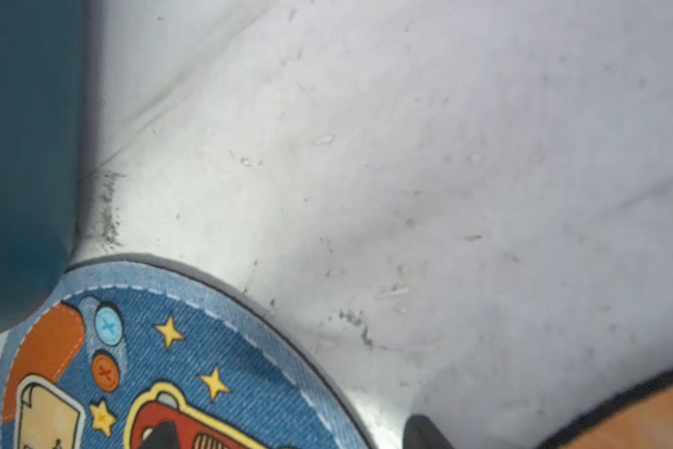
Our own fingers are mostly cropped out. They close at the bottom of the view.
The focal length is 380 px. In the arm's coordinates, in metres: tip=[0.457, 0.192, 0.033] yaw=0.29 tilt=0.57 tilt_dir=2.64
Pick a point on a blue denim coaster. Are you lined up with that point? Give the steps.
Blue denim coaster: at (251, 422)
Spot straight below the gripper: (311, 413)
Gap right in the image ~ -0.018 m
Gap up in the image ~ -0.006 m
Image right, in the arm's axes = (cos(yaw), sin(yaw)) = (cos(0.29), sin(0.29)) = (0.958, 0.286)
Image up, in the arm's axes = (-sin(yaw), cos(yaw)) = (-0.286, 0.958)
Move = gap right * image right + gap up * image up = -0.018 * (0.958, 0.286) + (-0.006) * (-0.286, 0.958) = (-0.016, -0.011) m
Goal = tip + move = (0.457, 0.192) + (-0.016, -0.011) = (0.441, 0.181) m
Distance to move = sqrt((-0.016)**2 + (-0.011)**2) = 0.019 m
Lined up (within 0.02 m)? 0.019 < 0.02, so yes
